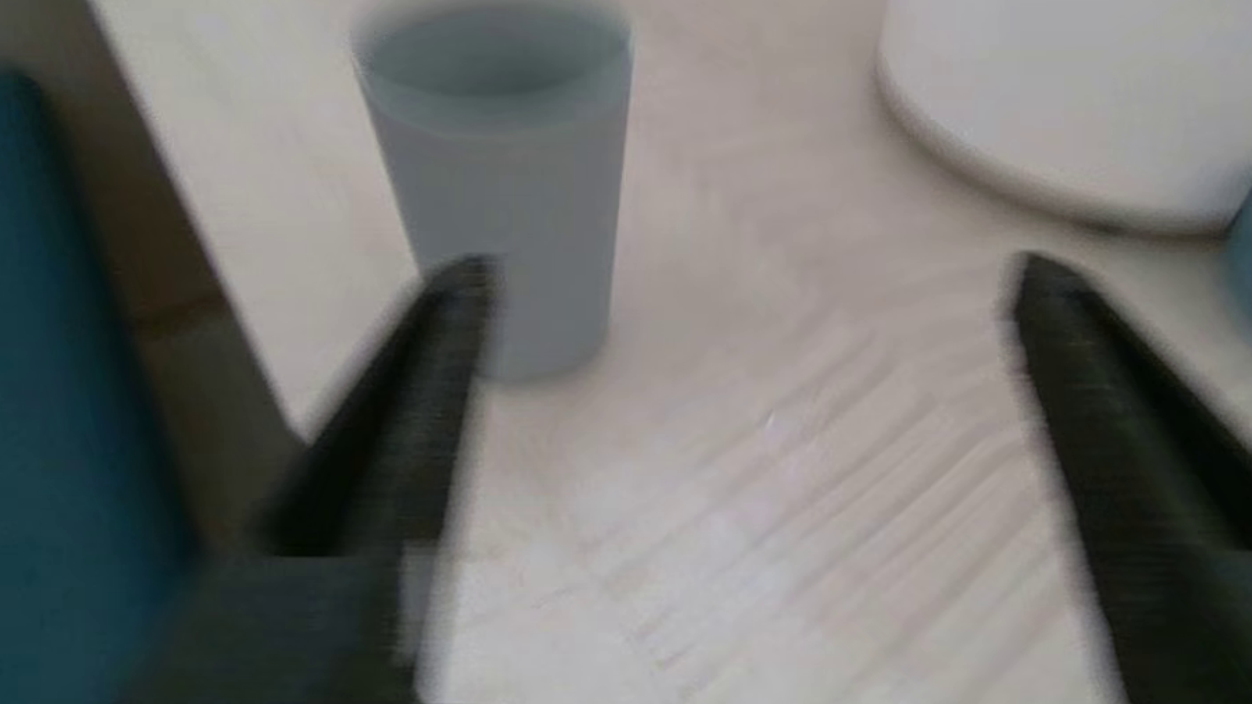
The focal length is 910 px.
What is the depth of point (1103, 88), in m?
0.347
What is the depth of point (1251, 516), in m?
0.091
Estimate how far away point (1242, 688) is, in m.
0.075
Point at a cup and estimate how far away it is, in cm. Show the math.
Position in the image: (497, 171)
Endpoints: (393, 194), (622, 173)
Size in pixels = sqrt((622 - 393)^2 + (194 - 173)^2) = 230 px
Physical size: about 6.9 cm
Distance from the camera = focal length * physical size / size in pixels = 910 * 6.9 / 230 = 27.3 cm
